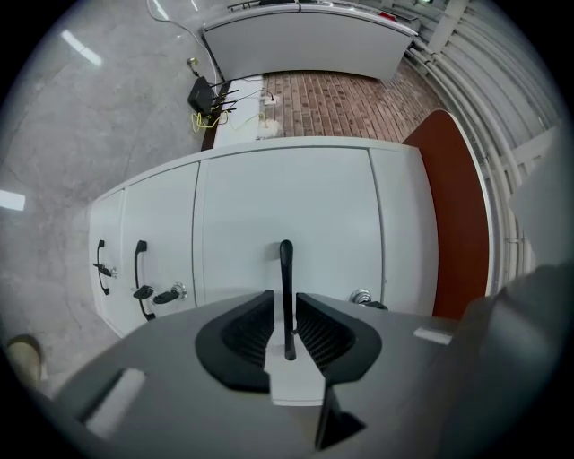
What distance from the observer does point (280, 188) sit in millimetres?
125

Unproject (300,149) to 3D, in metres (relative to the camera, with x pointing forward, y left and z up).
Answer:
(0.126, -0.013, 0.081)

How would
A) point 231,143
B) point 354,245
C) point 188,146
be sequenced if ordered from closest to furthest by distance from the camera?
point 354,245
point 188,146
point 231,143

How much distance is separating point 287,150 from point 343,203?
0.254 ft

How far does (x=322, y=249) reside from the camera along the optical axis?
117 mm

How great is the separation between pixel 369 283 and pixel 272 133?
2.989ft

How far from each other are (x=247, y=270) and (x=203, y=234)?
2.33 inches

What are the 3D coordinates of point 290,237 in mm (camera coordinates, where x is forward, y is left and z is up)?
(120, -3, -8)

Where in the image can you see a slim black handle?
(285, 261)

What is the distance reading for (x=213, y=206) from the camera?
12.9cm

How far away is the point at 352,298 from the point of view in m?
0.12

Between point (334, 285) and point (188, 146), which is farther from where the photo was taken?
point (188, 146)

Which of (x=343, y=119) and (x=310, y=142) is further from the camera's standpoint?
(x=343, y=119)

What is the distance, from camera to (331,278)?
4.81 inches

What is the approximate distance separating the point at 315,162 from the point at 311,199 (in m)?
0.04

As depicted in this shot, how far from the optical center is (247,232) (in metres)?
0.12

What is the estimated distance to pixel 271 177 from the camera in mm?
127

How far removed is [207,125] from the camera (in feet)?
2.34
